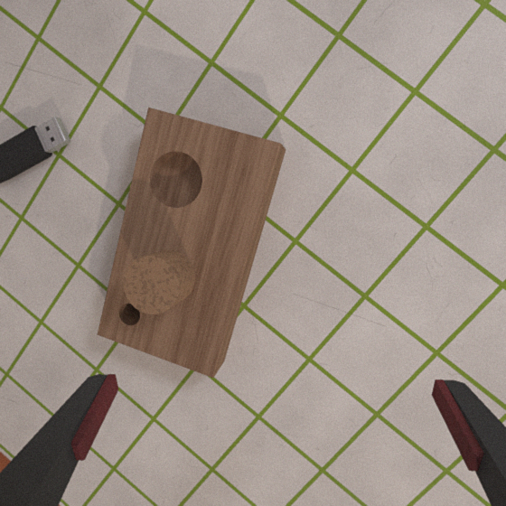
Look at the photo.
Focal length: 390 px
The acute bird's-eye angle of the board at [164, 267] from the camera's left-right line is 74°.
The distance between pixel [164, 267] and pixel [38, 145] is 9 cm.
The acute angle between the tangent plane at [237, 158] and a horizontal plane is 0°.
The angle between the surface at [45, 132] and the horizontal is 0°.
